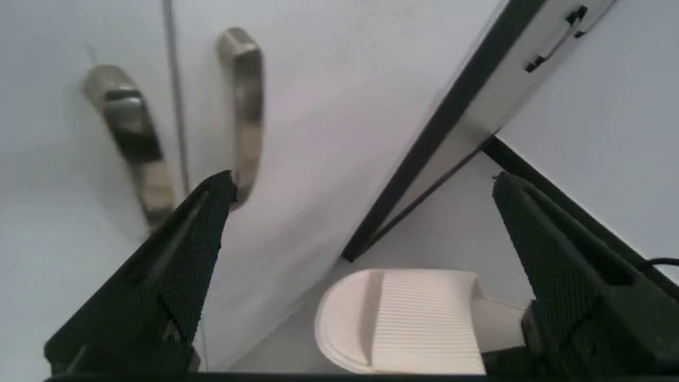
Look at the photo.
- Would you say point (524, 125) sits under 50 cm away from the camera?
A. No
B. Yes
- A
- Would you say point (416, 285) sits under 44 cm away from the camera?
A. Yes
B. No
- A
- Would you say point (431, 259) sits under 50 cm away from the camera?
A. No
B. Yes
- A
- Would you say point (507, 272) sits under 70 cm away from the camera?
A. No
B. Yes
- A
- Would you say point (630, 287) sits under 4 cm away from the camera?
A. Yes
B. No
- B
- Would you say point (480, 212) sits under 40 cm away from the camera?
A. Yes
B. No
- B
